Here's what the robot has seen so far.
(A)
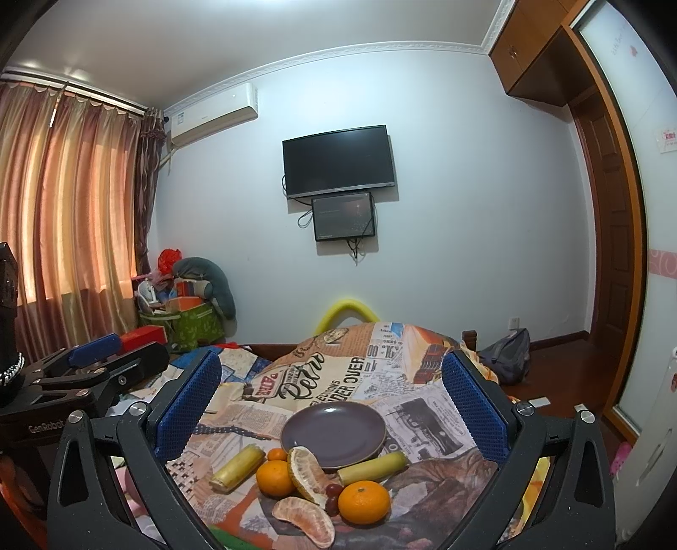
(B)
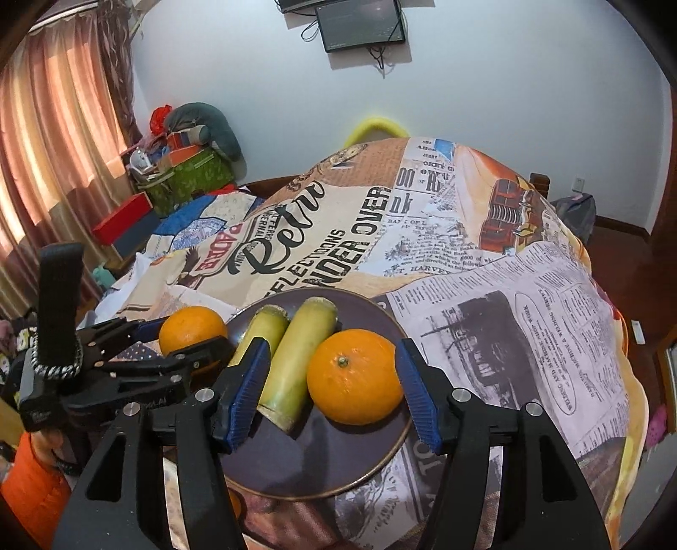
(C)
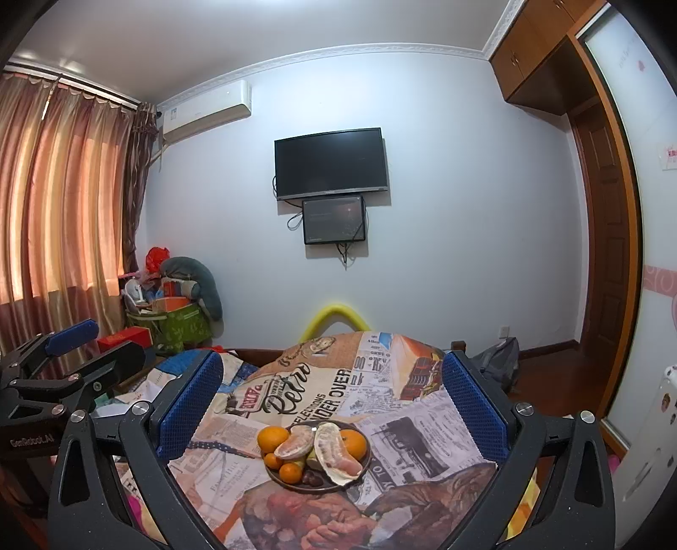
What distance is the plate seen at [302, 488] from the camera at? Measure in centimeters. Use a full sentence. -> Relative to the camera, the plate seen at [302, 488] sits at a depth of 31 centimeters.
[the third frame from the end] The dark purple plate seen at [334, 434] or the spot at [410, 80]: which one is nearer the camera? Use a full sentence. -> The dark purple plate seen at [334, 434] and the spot at [410, 80] differ in depth, and the closer of them is the dark purple plate seen at [334, 434].
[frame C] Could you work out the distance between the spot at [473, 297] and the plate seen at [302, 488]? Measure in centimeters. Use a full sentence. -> distance from the spot at [473, 297] to the plate seen at [302, 488] is roughly 168 centimeters
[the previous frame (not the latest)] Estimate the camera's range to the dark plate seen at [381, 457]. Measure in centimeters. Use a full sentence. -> The dark plate seen at [381, 457] sits 14 centimeters from the camera.
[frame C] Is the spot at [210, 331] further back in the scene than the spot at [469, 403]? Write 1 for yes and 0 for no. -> 1
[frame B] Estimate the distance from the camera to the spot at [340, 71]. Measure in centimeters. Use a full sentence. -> Relative to the camera, the spot at [340, 71] sits at a depth of 102 centimeters.
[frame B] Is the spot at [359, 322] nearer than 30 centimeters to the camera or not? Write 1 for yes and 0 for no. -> 1
